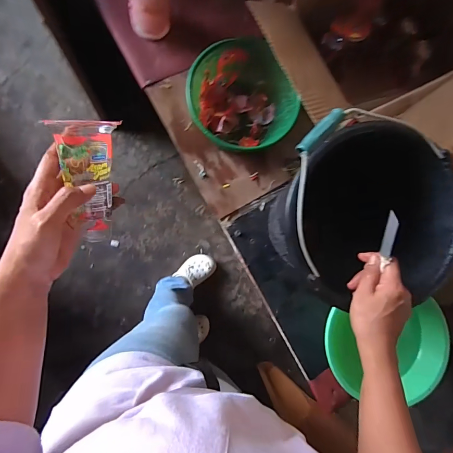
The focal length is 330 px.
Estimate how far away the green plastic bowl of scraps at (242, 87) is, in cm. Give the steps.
Opposite edges: (185, 96), (298, 96)
Actual size ≈ 21.6 cm
Size in the image = 298 − 185 = 113 px
Depth = focal length × actual size / size in the image = 330 × 21.6 / 113 = 63.1 cm
